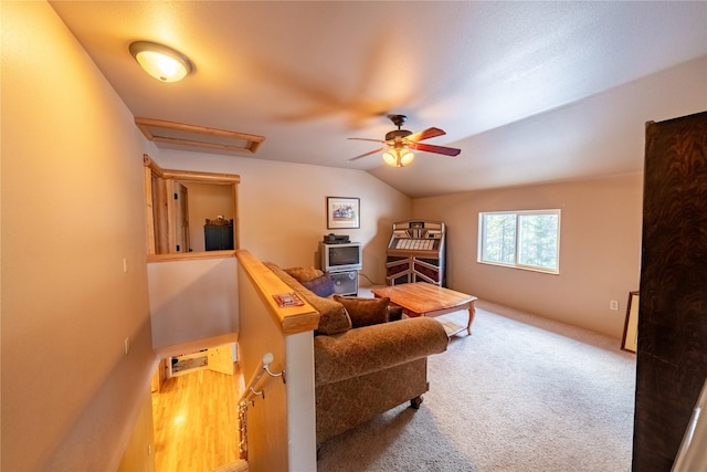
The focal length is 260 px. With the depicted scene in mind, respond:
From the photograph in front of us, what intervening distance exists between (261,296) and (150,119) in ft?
7.96

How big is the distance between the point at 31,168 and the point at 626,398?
13.4 ft

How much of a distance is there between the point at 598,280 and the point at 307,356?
402 cm

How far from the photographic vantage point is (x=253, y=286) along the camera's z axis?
2.05 meters

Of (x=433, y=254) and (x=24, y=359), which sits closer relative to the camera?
(x=24, y=359)

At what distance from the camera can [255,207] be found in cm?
445

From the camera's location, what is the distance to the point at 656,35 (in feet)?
4.83

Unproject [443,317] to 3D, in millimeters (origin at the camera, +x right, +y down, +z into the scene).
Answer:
(1331, 1208, 3816)

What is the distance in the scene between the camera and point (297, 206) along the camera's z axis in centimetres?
480

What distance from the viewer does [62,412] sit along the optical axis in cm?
127

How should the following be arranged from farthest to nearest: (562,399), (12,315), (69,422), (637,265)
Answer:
1. (637,265)
2. (562,399)
3. (69,422)
4. (12,315)

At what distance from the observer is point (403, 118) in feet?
8.52

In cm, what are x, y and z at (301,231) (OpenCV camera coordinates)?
(-99, -8, 487)

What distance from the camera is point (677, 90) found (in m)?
1.90

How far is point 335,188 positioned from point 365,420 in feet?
13.3

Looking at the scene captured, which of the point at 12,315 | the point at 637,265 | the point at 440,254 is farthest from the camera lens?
the point at 440,254

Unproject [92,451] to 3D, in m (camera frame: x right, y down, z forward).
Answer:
(-1.57, 1.29, 1.55)

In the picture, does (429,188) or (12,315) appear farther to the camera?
(429,188)

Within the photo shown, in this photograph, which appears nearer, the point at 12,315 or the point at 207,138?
the point at 12,315

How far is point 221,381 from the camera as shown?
14.5ft

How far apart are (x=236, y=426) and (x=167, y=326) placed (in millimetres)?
1637

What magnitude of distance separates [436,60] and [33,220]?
90.9 inches

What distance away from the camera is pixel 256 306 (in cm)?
200
